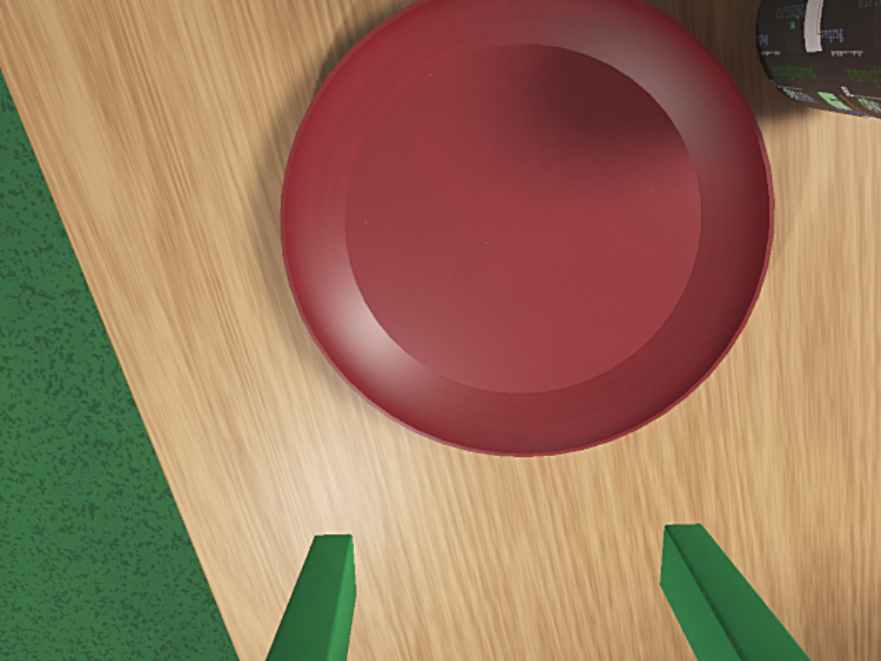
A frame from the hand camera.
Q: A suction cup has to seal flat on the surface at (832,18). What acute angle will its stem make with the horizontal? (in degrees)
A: 0°
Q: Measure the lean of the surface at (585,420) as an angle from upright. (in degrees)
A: 49°
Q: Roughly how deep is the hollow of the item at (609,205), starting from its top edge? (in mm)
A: 19 millimetres
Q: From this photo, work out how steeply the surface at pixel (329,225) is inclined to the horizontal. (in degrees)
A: 36°
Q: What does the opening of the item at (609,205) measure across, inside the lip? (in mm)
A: 196 millimetres
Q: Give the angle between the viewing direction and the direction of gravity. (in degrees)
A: 22°
